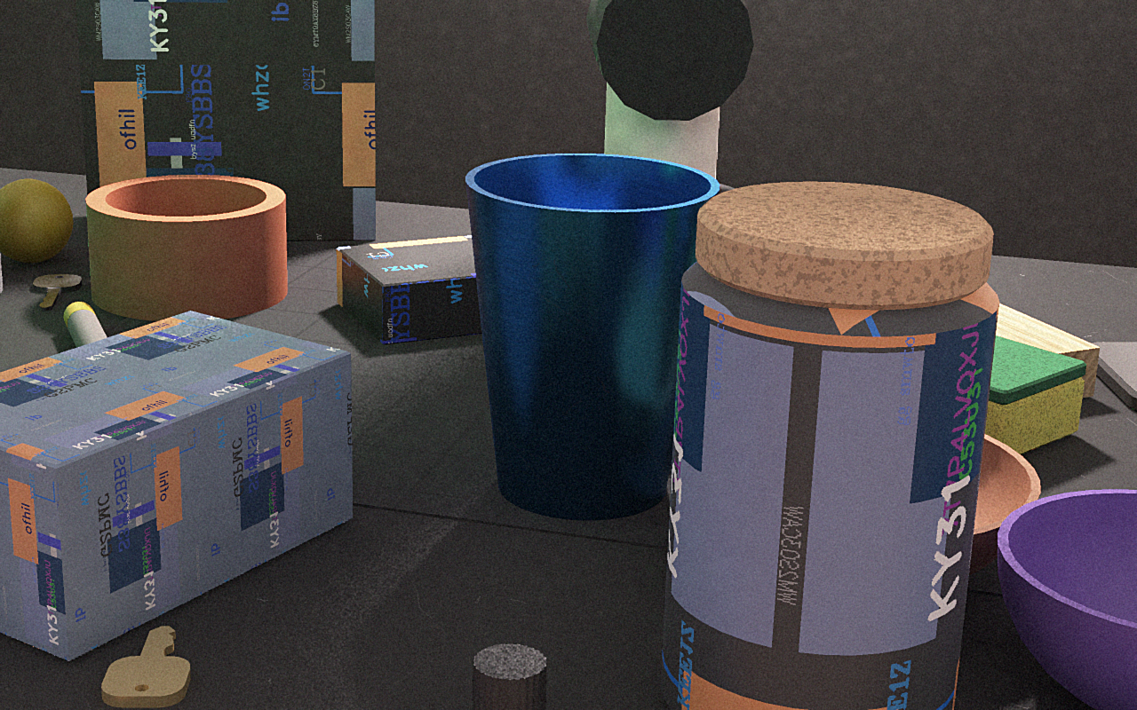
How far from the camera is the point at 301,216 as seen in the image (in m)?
0.960

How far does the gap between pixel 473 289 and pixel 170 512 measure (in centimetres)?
29.1

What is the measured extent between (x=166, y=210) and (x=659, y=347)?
37.4cm

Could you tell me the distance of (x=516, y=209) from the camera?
0.582 m

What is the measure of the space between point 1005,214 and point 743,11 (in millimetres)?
425

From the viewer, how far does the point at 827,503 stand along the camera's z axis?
44.1cm

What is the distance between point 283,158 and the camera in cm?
94.9

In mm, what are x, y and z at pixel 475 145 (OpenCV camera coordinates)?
(-68, -154, 1300)

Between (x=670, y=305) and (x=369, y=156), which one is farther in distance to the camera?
(x=369, y=156)

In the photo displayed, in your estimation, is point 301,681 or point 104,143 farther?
point 104,143

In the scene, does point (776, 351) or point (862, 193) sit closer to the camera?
point (776, 351)

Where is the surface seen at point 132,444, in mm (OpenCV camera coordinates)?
(-128, 26, 520)

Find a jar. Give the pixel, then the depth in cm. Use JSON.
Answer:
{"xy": [826, 449], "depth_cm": 43.7}

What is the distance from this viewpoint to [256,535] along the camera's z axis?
0.576 meters

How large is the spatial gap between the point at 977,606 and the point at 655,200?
0.615ft

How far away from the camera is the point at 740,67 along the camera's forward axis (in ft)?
2.871

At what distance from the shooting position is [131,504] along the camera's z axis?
0.524 meters

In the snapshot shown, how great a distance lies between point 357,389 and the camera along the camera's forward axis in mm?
743
